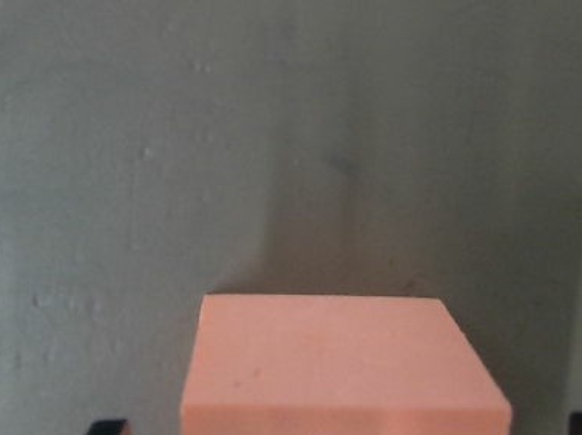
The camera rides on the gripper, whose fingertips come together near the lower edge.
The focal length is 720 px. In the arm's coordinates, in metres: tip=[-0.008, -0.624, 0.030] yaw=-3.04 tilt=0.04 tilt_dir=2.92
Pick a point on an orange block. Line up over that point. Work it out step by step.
Orange block: at (345, 418)
Spot straight below the gripper: (345, 433)
Gap right in the image ≈ -0.002 m
Gap up in the image ≈ 0.016 m
Image right, in the arm's axes = (cos(yaw), sin(yaw)) = (cos(-3.04), sin(-3.04)) = (-0.995, -0.101)
Image up, in the arm's axes = (-sin(yaw), cos(yaw)) = (0.101, -0.995)
Move = gap right × image right + gap up × image up = -0.002 × (-0.995, -0.101) + 0.016 × (0.101, -0.995) = (0.004, -0.016) m
Goal = tip + move = (-0.008, -0.624) + (0.004, -0.016) = (-0.004, -0.640) m
Distance to move = √(0.004² + (-0.016)²) = 0.016 m
Lined up before the move (within 0.02 m)? 0.016 < 0.02, so yes
